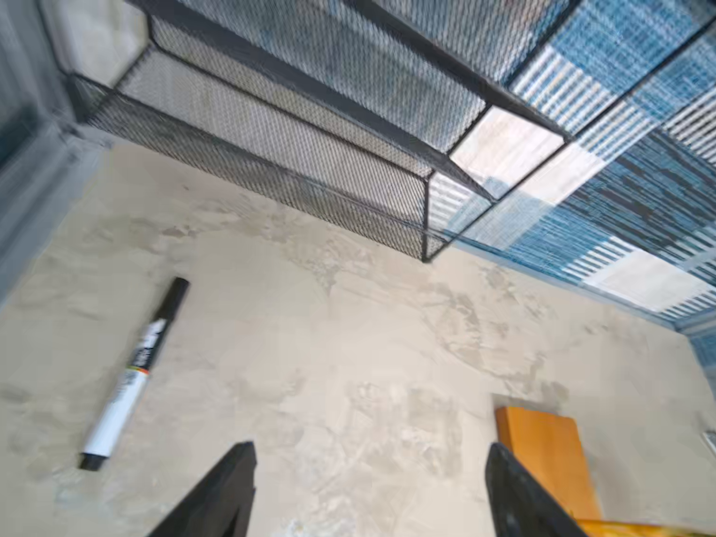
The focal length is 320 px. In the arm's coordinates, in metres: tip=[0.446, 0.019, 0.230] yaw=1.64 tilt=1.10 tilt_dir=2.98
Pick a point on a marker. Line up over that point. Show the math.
Marker: at (131, 383)
Going straight down, the gripper lands at: (253, 489)
Offset right in the picture ≈ -0.103 m
Offset up in the picture ≈ 0.062 m
Picture right, in the arm's axes = (cos(yaw), sin(yaw)) = (cos(1.64), sin(1.64)) = (-0.069, 0.998)
Picture up, in the arm's axes = (-sin(yaw), cos(yaw)) = (-0.998, -0.069)
Move = offset right · picture right + offset up · picture up = -0.103 · (-0.069, 0.998) + 0.062 · (-0.998, -0.069) = (-0.055, -0.107) m
Target = tip + move = (0.446, 0.019) + (-0.055, -0.107) = (0.391, -0.088) m
Distance to move = √((-0.055)² + (-0.107)²) = 0.120 m
Lined up already (within 0.02 m)? 0.120 ≥ 0.02, so no
